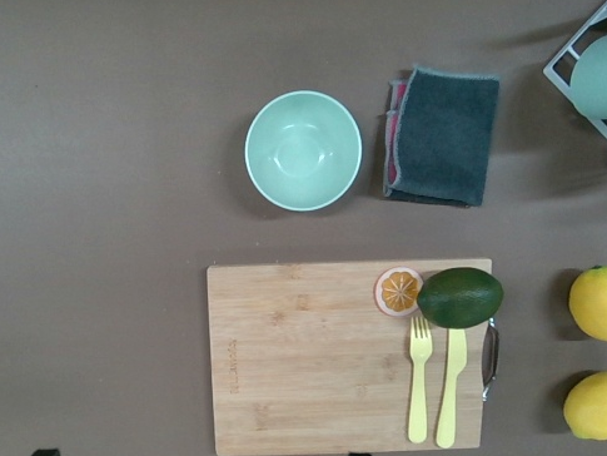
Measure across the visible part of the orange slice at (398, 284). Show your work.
Real size ≈ 5.6 cm
Opposite edges: (391, 314), (403, 267)
Size in pixels = √((403 − 391)² + (314 − 267)²) = 49 px
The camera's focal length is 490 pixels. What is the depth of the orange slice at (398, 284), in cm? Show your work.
Depth = focal length × real size / size in pixels = 490 × 5.6 / 49 = 56.0 cm
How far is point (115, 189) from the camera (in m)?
0.562
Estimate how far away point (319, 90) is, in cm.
54.0
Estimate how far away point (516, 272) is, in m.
0.571
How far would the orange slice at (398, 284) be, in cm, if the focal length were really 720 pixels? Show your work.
Depth = focal length × real size / size in pixels = 720 × 5.6 / 49 = 82.3 cm
